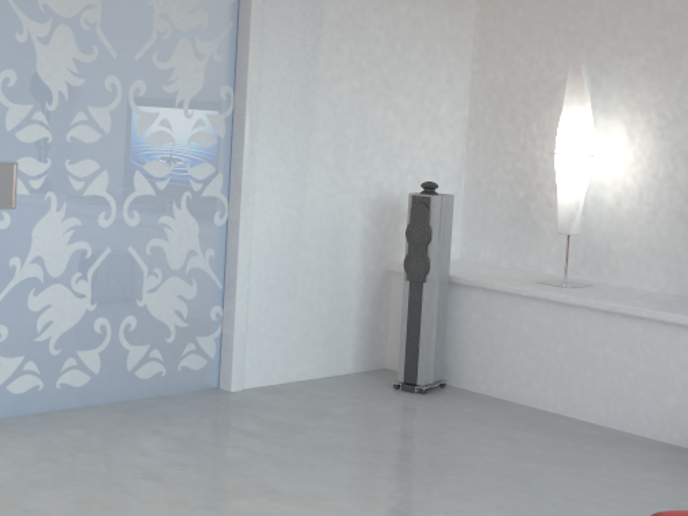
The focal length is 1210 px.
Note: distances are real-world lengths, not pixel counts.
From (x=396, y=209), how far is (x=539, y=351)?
1351mm

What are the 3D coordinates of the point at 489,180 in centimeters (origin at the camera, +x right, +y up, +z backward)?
(92, 48, -756)

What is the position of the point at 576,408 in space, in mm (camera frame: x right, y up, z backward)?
(1232, -798, -6380)

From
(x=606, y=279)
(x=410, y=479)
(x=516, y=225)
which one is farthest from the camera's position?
(x=516, y=225)

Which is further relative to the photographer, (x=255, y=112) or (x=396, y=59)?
(x=396, y=59)

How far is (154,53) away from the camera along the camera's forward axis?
244 inches

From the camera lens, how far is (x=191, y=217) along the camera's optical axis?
21.2 ft

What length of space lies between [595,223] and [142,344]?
8.67 feet

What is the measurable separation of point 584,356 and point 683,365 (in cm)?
60

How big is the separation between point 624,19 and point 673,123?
2.26 feet

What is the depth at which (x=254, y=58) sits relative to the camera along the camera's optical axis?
6.47 metres

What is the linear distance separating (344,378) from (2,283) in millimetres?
2137

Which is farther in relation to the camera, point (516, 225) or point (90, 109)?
point (516, 225)

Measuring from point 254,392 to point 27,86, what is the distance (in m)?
2.03

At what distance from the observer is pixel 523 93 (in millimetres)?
7327

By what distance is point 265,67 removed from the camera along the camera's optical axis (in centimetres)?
655

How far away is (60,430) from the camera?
5.73 metres

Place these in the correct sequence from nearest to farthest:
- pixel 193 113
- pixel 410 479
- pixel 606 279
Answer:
pixel 410 479
pixel 193 113
pixel 606 279

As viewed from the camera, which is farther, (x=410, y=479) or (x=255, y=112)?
(x=255, y=112)

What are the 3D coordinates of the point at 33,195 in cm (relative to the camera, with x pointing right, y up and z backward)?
(-146, 30, -585)

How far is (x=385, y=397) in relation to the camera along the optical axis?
21.9 feet

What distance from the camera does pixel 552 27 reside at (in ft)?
23.4

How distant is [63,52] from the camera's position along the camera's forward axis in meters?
5.85
